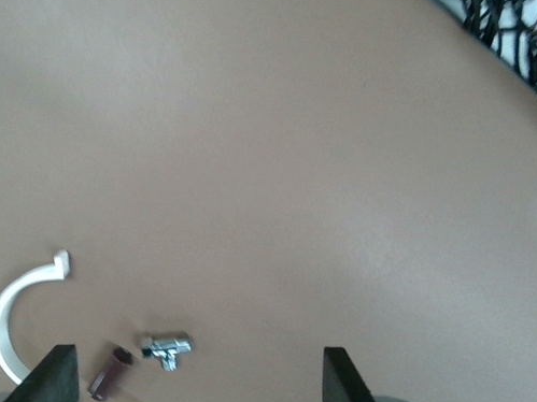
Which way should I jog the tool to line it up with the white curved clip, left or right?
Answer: left
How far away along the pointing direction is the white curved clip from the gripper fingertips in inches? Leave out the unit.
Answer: 12.5
